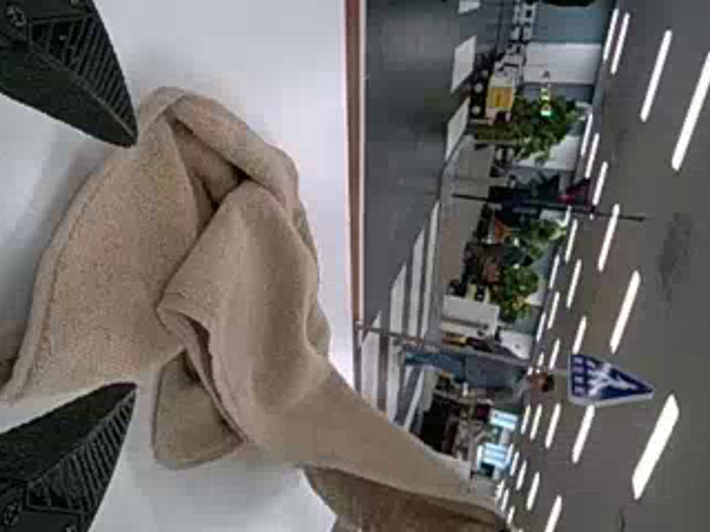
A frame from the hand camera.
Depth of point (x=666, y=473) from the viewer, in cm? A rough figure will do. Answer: 451 centimeters
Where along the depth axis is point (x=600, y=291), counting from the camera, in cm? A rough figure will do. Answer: 846 centimeters
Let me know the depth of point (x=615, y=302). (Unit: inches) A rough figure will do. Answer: 287 inches
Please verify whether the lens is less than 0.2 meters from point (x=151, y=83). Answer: nope
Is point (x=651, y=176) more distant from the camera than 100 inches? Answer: yep
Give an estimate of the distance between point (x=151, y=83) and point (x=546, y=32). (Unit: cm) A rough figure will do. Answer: 1198 centimeters
